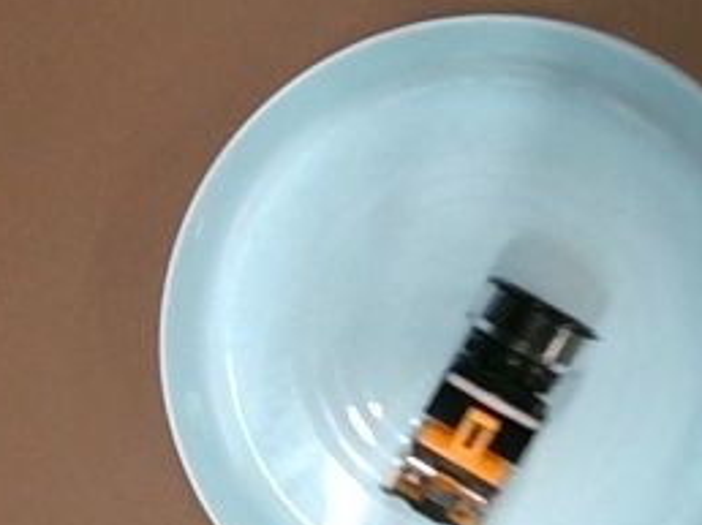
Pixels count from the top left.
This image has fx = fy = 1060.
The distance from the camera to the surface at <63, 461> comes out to 33 centimetres.
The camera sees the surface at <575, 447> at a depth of 30 centimetres.
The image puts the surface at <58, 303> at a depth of 33 centimetres.
